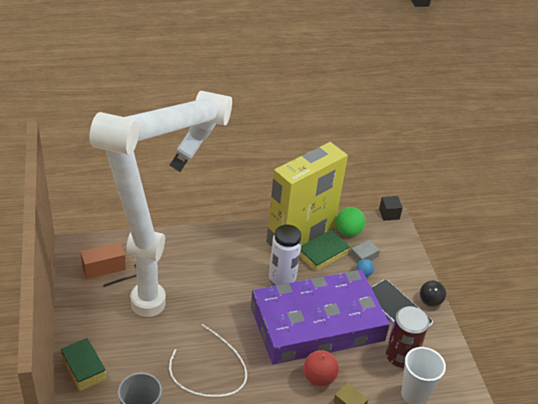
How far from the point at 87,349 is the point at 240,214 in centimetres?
149.6

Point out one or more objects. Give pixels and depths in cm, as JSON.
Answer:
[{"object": "block", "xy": [103, 260], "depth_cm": 172.9}]

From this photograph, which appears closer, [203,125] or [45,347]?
[45,347]

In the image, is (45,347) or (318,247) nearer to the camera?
(45,347)

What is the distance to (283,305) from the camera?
166.1 centimetres

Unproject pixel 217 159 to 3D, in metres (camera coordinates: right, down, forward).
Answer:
(-0.207, -0.170, 3.249)

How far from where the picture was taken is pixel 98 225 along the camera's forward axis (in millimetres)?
2929

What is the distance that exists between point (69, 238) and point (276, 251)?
48.3 centimetres

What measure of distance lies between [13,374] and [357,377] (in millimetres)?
1270

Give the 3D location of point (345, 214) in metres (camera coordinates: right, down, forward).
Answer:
(0.176, 0.028, 1.865)

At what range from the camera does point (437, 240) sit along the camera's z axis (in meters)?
3.007

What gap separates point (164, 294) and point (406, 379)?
1.711 feet

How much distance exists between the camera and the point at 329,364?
1.559m

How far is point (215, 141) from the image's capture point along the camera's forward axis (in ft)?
10.924

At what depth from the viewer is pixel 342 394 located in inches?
61.10

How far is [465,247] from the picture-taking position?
2993mm

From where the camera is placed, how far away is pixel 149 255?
156.2 cm

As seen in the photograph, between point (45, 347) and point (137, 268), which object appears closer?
point (45, 347)
